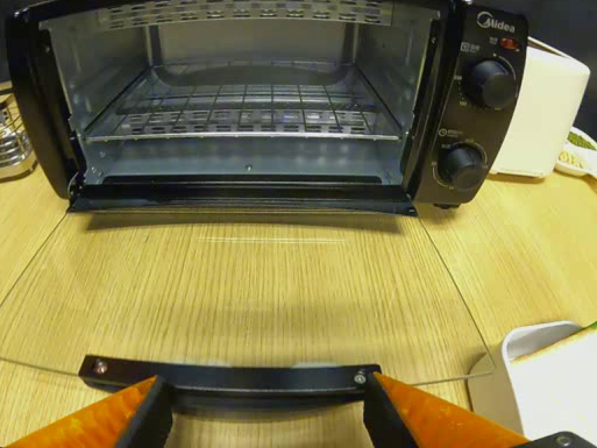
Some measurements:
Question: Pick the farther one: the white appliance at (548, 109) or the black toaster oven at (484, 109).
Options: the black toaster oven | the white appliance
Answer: the white appliance

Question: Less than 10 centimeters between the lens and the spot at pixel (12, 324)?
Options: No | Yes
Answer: No

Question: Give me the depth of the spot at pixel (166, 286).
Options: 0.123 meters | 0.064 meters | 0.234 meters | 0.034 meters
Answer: 0.234 meters

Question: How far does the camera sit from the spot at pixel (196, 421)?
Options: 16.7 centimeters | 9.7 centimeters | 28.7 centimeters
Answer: 16.7 centimeters

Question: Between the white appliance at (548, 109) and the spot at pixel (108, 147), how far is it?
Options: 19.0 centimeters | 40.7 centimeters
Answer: 40.7 centimeters

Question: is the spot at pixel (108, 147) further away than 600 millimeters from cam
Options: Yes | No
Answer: No

